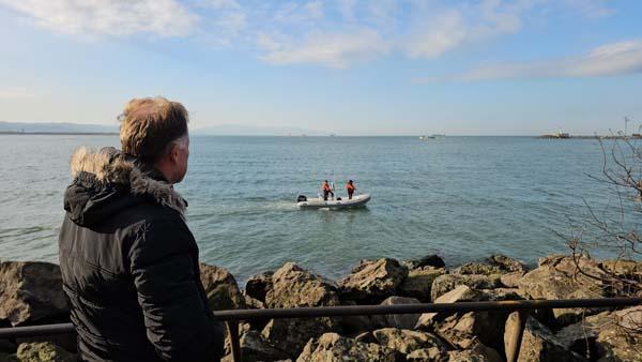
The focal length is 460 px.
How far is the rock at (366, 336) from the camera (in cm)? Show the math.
Edges: (354, 338), (374, 337)
Real size ≈ 21.9 cm
Apparent size = √((374 - 354)² + (338 - 337)²) = 20 px
Distance from the camera = focal length × real size / apparent size = 460 × 21.9 / 20 = 503.7 cm
